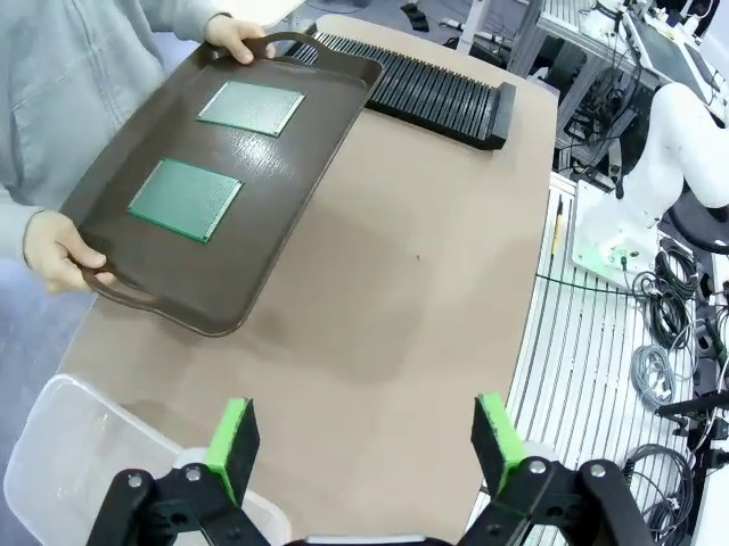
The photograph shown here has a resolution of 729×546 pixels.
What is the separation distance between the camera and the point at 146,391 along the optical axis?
46.9cm

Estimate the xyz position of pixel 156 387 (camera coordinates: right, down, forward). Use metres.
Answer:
(-0.272, 0.143, 0.473)

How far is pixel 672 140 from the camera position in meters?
0.553

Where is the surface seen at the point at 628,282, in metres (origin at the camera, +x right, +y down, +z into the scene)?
(0.573, 0.012, 0.772)

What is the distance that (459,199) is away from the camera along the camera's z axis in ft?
2.151

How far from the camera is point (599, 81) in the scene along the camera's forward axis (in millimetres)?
1939

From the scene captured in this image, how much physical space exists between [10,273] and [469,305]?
6.263 feet

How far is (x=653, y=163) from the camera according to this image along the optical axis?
2.050 feet

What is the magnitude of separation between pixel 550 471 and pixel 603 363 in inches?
29.98

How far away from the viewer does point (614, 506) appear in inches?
2.96

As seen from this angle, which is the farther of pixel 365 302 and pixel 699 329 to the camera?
pixel 699 329

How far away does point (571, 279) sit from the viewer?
0.783 meters

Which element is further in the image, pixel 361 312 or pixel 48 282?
pixel 361 312

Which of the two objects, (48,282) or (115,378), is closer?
(48,282)

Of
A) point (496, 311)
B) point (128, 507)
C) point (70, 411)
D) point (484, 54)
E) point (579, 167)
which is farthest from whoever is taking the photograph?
point (484, 54)

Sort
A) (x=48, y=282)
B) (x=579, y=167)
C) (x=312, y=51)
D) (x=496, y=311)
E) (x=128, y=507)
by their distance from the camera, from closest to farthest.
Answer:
(x=128, y=507)
(x=48, y=282)
(x=496, y=311)
(x=312, y=51)
(x=579, y=167)

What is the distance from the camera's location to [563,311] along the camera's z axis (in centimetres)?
75.1

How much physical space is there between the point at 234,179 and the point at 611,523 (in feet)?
1.411

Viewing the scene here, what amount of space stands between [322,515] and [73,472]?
1.117ft

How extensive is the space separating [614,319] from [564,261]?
168 millimetres

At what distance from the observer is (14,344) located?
123.4 cm

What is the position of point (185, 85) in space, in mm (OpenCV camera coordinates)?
(-249, -264, 486)

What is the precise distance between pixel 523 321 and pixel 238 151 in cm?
45.6
